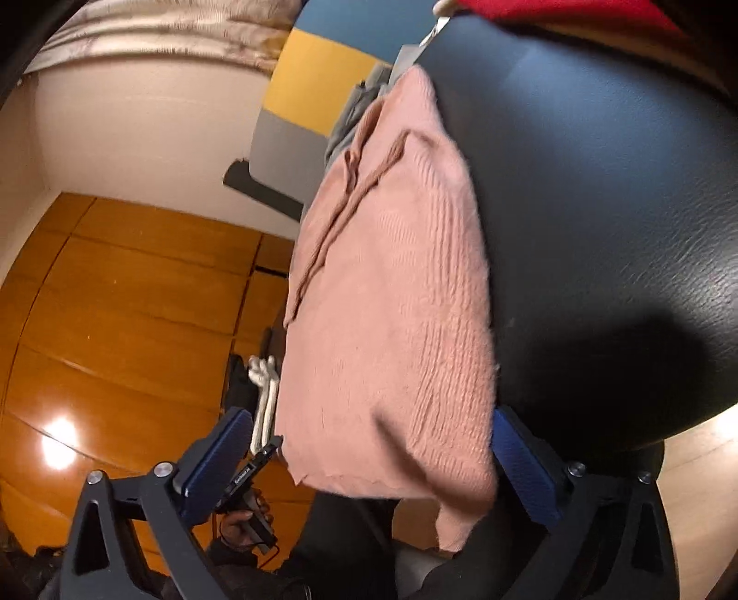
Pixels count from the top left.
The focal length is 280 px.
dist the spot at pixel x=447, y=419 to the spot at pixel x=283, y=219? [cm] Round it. 181 cm
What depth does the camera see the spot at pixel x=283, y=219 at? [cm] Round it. 168 cm
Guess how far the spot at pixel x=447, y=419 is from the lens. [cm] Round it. 11 cm
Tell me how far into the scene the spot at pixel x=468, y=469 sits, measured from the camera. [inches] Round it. 4 in
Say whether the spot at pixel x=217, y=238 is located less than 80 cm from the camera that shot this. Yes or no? No
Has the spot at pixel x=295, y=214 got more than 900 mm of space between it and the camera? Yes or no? Yes
